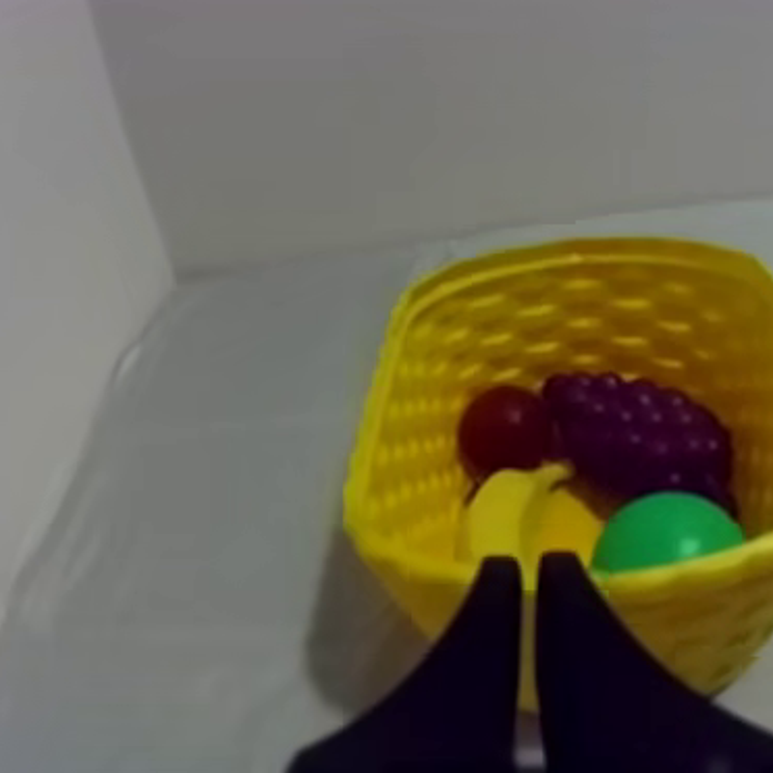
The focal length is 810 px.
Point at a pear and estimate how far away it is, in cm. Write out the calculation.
Location: (663, 535)
Endpoints: (598, 539), (729, 517)
Span in the image = sqrt((729 - 598)**2 + (539 - 517)**2) = 133 px
Real span ~ 5.5 cm
Distance from the camera = focal length * real span / span in the image = 810 * 5.5 / 133 = 33.5 cm
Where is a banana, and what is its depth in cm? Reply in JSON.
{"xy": [514, 512], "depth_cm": 37.8}
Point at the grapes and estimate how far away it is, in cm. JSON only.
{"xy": [638, 431], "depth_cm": 37.2}
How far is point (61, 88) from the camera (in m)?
0.52
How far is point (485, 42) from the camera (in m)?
0.59
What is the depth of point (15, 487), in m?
0.43
